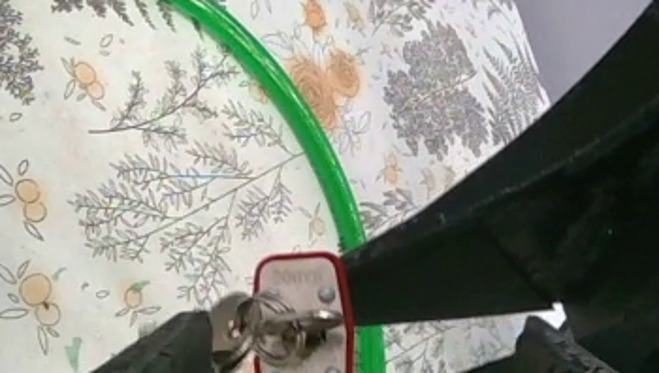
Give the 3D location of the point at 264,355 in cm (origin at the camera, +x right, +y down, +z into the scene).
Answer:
(-1.2, 3.2, 15.4)

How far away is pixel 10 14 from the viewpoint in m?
0.319

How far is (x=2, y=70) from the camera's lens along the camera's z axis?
0.309m

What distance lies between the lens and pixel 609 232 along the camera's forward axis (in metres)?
0.188

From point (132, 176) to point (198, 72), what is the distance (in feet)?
0.241

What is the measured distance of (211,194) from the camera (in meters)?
0.377

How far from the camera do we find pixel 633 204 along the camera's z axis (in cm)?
18.0

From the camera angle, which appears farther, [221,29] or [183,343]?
[221,29]

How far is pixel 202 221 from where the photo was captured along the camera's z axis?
36.8 cm

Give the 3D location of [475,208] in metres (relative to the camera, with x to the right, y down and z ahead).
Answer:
(0.032, 0.005, 0.174)

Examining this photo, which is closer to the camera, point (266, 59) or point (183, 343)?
point (183, 343)

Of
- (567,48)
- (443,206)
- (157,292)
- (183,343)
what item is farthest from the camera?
(567,48)

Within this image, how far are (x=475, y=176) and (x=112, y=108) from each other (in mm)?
209

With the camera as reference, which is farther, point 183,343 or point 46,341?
point 46,341

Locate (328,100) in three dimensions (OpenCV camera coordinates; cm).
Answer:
(0.0, -4.9, 47.3)

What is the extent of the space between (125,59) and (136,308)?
109mm

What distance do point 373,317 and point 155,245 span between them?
16.8cm

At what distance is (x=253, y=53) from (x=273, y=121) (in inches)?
1.46

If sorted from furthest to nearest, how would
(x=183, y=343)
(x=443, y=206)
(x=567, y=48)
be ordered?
(x=567, y=48) → (x=443, y=206) → (x=183, y=343)

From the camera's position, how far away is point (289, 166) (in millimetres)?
429

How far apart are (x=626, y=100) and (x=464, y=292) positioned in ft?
0.207

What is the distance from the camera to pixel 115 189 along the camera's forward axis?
335 mm

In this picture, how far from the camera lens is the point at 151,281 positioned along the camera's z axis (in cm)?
33.5
